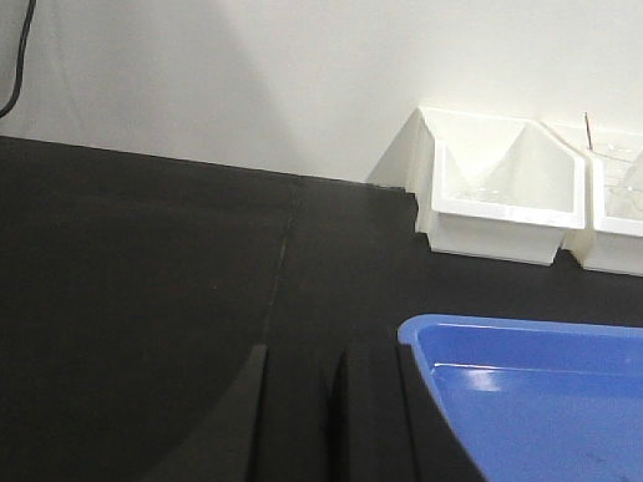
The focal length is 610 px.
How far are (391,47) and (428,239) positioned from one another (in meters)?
0.255

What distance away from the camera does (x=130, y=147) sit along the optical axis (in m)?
0.805

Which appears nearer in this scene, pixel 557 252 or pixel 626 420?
pixel 626 420

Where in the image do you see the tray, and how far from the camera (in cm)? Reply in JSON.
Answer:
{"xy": [597, 460], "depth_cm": 37.8}

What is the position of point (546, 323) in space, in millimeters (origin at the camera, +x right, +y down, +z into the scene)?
(169, 62, 464)

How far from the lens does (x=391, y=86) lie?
2.538 feet

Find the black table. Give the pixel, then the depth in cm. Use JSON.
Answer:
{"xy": [112, 335], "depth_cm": 44.1}

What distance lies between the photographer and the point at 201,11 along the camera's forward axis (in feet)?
2.411

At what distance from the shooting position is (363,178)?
0.825 m

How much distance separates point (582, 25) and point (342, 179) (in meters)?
0.349

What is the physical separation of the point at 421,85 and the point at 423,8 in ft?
0.299

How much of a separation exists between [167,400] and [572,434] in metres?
0.258

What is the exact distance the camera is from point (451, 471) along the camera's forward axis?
80mm

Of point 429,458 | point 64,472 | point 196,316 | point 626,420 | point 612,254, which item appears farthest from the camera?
point 612,254

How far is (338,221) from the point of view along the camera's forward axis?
0.687 meters

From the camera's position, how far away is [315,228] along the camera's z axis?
0.661 metres

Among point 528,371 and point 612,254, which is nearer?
point 528,371

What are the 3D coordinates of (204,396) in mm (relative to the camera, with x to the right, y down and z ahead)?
(-74, 99, 395)

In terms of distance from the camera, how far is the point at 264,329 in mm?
474
